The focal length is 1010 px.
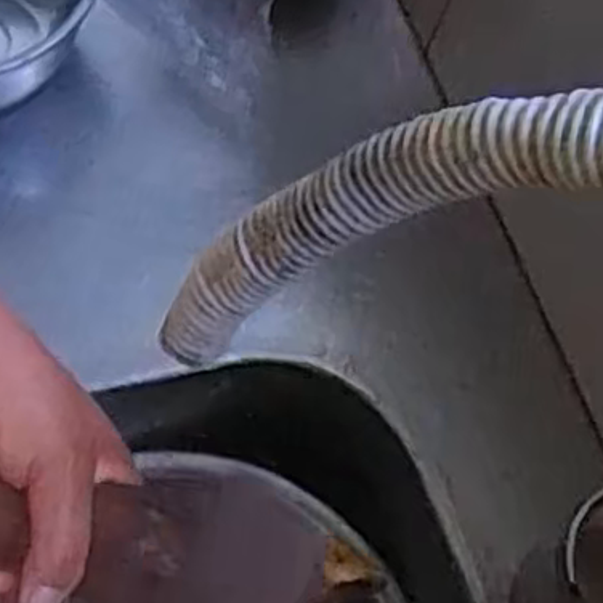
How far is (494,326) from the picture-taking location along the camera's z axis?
1.938 ft

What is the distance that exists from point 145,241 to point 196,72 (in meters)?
0.11

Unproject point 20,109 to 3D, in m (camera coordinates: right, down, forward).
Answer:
(-0.176, -0.120, 0.613)

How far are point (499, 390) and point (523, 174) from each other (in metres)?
0.38

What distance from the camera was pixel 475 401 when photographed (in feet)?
1.95

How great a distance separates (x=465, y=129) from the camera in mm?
230

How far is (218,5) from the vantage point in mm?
570

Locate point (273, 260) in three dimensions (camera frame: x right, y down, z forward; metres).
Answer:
(-0.008, -0.012, 0.286)

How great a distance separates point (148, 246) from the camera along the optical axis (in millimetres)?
605

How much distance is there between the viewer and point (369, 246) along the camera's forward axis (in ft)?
1.87

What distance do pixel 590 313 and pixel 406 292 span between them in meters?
0.10

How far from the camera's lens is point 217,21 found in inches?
22.53

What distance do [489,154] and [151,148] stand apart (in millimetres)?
415

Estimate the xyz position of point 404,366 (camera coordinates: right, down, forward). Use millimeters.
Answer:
(58, 35, 590)

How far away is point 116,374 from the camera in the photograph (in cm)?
55.5

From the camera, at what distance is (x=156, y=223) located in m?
0.61
